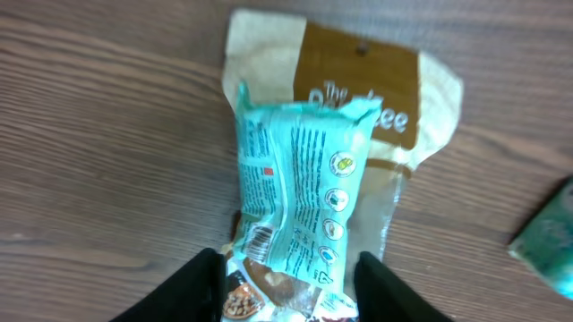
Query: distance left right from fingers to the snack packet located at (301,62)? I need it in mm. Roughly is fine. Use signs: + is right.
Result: +9
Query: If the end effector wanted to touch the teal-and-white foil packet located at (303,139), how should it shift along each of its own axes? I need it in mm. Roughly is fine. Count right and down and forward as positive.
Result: (+8, -22, +54)
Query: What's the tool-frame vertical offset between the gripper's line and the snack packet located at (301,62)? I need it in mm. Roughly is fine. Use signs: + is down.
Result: -48
